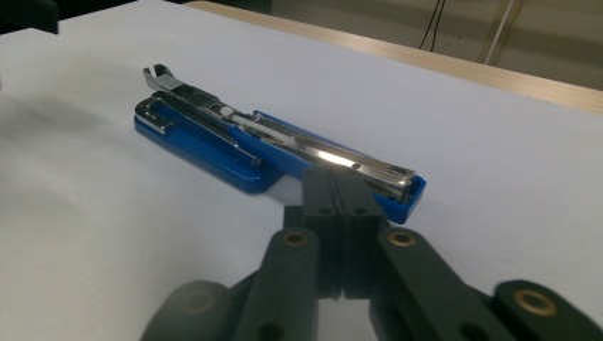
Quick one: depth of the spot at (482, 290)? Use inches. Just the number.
5.4
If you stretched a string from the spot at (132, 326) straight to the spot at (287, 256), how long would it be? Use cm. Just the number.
11.2
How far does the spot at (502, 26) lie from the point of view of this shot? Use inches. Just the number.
44.8
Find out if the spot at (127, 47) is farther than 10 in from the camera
Yep.
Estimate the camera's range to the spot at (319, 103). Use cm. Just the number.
26.5
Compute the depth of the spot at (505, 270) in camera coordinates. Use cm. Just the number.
14.9
